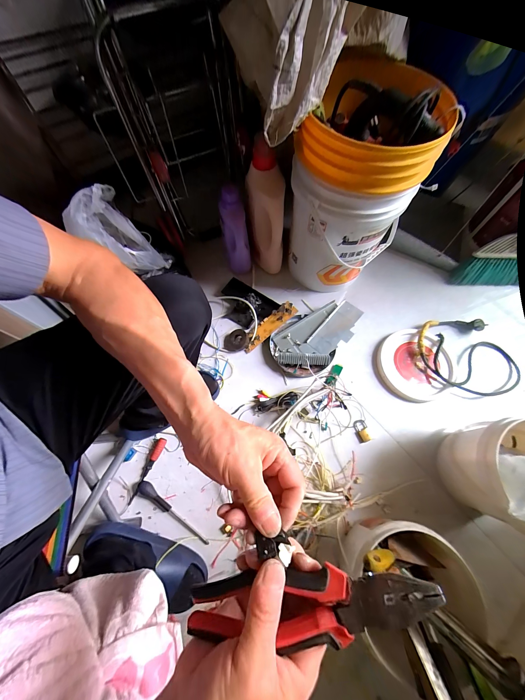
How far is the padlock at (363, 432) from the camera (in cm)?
69.7
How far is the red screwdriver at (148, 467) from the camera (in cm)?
65.2
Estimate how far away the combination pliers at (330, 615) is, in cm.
19.3
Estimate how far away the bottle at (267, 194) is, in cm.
75.9
